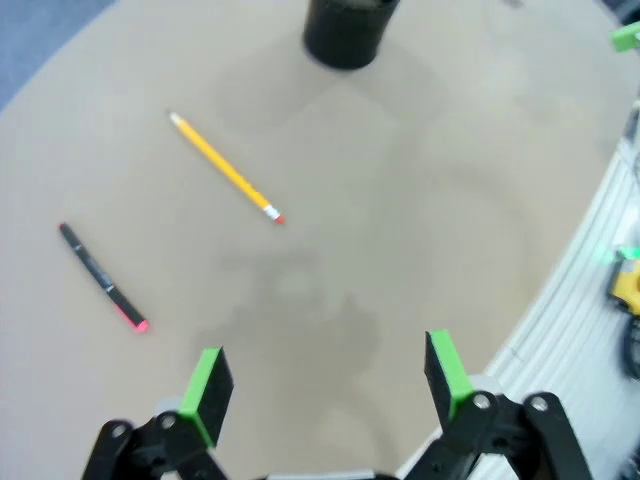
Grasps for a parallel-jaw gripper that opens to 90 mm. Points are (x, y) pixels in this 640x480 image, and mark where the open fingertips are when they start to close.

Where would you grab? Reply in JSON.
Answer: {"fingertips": [[90, 286], [111, 262]]}

